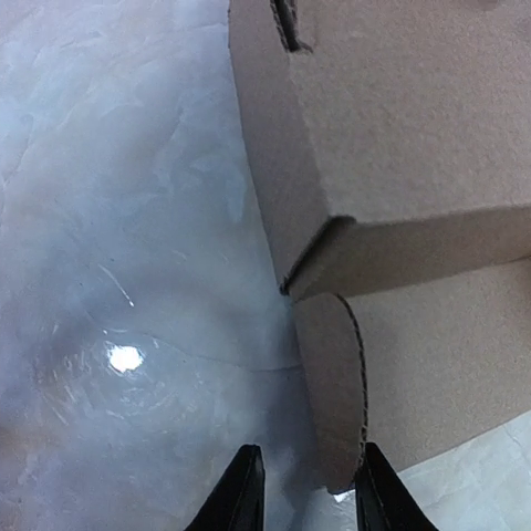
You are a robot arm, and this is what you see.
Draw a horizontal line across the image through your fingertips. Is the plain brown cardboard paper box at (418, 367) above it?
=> Yes
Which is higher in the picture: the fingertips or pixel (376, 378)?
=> Pixel (376, 378)
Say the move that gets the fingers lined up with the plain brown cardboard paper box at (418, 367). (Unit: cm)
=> Right 3.6 centimeters; up 0.6 centimeters
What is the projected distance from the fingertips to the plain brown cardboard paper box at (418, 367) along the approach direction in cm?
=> 3.0 centimeters
